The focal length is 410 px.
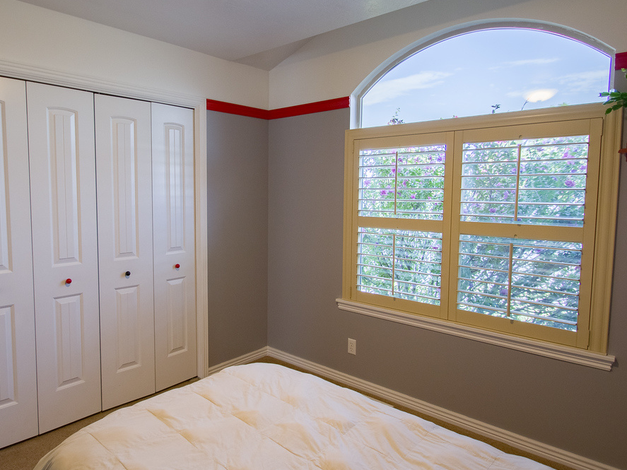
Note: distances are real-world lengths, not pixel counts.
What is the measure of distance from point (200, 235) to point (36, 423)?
152 centimetres

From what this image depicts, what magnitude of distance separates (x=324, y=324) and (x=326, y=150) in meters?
1.33

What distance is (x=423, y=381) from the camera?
274 cm

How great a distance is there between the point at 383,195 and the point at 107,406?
227 cm

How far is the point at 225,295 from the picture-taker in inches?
128

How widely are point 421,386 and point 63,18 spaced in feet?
10.1

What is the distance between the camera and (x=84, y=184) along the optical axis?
2363 millimetres

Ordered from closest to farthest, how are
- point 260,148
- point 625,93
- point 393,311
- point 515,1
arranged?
point 625,93, point 515,1, point 393,311, point 260,148

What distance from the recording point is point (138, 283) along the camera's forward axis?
2.67 m

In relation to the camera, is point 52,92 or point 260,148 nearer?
point 52,92

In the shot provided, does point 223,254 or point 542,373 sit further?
point 223,254

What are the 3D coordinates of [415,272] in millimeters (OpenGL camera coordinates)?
(642, -240, -2723)

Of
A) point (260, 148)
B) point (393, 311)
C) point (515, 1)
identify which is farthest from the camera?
point (260, 148)

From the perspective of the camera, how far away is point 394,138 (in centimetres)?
276

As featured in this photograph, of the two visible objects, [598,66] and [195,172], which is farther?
[195,172]

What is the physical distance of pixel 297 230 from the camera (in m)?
3.34

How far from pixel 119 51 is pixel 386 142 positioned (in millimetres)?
1790

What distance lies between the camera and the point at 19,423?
7.12 ft

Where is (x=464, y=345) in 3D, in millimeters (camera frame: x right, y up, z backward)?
(886, -661, -2558)

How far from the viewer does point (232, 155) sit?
3.20 meters

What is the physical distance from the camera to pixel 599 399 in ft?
7.20

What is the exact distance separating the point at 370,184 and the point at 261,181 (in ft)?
3.26

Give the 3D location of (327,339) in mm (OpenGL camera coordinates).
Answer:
(101, -811, -3236)
